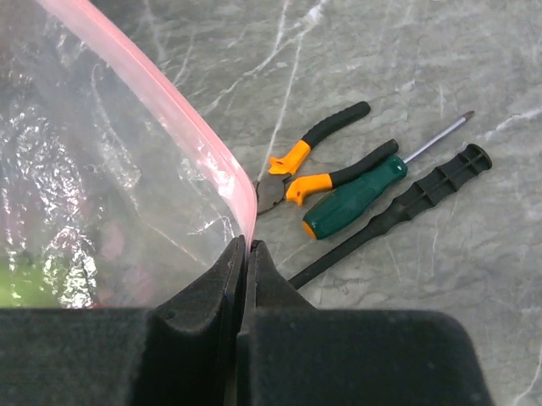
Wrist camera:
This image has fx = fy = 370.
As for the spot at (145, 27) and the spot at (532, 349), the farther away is the spot at (145, 27).
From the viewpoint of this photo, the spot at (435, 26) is 12.1 inches away.
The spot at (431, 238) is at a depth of 10.9 inches.
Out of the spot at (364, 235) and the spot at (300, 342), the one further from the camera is the spot at (364, 235).
